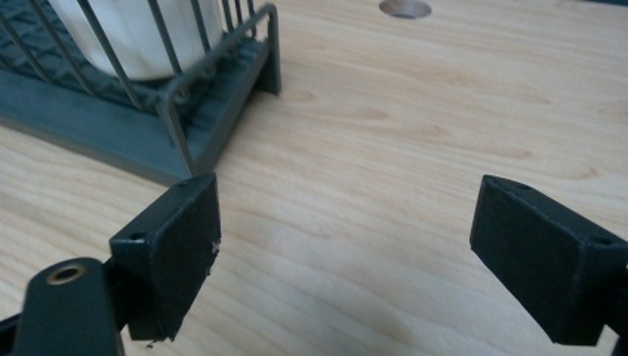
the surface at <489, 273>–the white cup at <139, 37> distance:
18.2 cm
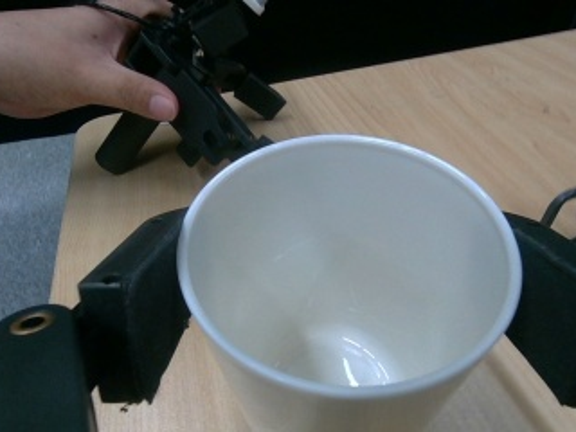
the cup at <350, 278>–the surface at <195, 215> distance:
7.3 cm
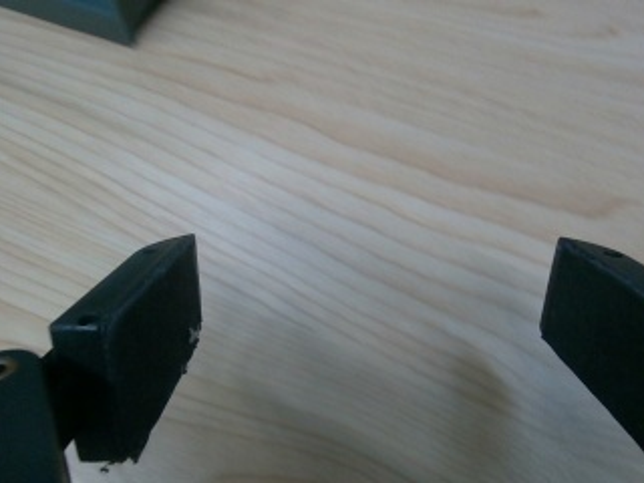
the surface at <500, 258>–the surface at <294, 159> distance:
7.5 cm
